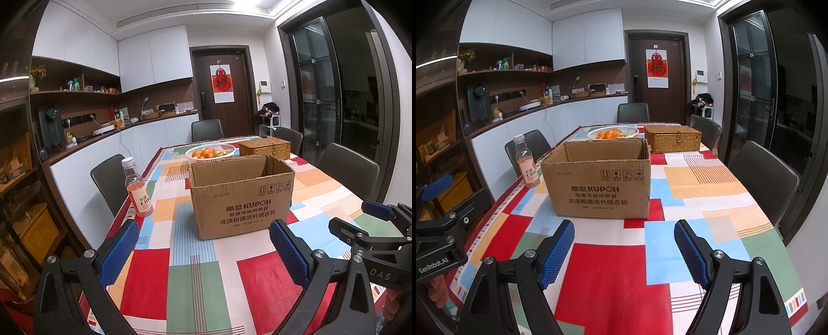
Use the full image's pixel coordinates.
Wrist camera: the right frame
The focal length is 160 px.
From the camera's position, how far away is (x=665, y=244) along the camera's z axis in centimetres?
29.5

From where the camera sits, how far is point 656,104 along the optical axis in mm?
2351

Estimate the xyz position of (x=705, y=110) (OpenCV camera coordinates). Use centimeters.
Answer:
(115.1, -95.8, 189.4)

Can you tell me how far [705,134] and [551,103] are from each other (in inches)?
69.97

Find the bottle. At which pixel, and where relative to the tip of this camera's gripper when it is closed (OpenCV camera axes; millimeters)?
[526,162], offset (-333, -87, 338)

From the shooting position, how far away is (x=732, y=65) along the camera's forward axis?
1207 mm

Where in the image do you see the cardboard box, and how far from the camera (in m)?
[599, 180], 0.308 m

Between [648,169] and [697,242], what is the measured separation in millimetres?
214

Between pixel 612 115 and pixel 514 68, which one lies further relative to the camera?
pixel 612 115

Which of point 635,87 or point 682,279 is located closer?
point 682,279

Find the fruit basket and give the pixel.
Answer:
(613, 132)

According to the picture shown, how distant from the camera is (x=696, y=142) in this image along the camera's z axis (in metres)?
0.682

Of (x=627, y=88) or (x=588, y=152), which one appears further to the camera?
(x=627, y=88)

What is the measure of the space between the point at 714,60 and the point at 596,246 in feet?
8.171

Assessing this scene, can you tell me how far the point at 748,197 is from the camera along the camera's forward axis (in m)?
0.376

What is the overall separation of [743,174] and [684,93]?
7.006 feet

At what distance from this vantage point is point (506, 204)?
42.0 cm

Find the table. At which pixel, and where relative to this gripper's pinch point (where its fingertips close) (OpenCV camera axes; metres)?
(612,279), offset (-0.023, 0.141, 0.109)

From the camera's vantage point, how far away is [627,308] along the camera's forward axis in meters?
0.186

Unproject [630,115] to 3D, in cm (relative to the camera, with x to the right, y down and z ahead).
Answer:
(6.9, -73.9, 177.0)

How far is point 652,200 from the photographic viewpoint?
418mm
